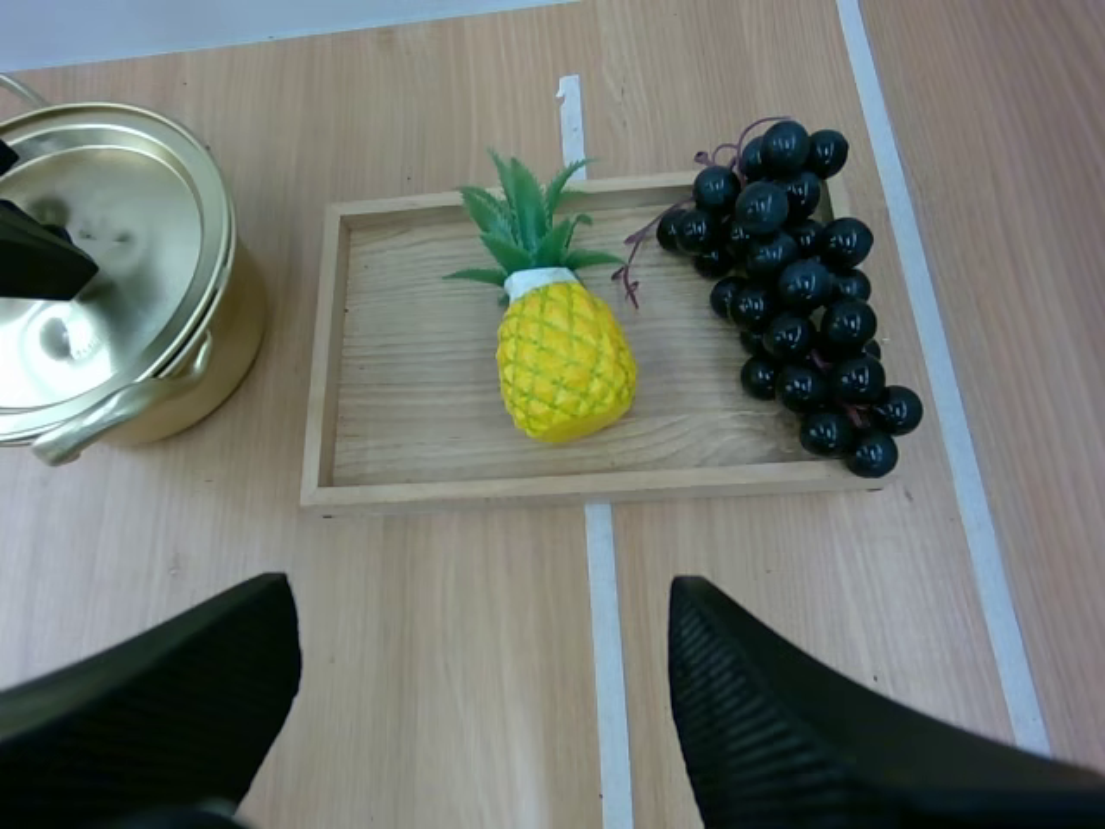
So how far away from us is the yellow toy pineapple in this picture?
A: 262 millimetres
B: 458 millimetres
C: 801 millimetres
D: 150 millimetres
A
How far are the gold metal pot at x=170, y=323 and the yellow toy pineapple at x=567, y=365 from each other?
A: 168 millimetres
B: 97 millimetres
A
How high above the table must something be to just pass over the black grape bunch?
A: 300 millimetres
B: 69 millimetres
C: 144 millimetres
B
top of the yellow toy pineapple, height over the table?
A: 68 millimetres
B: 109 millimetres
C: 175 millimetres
A
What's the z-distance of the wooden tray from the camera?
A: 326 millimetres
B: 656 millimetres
A
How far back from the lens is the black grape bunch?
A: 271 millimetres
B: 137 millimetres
A
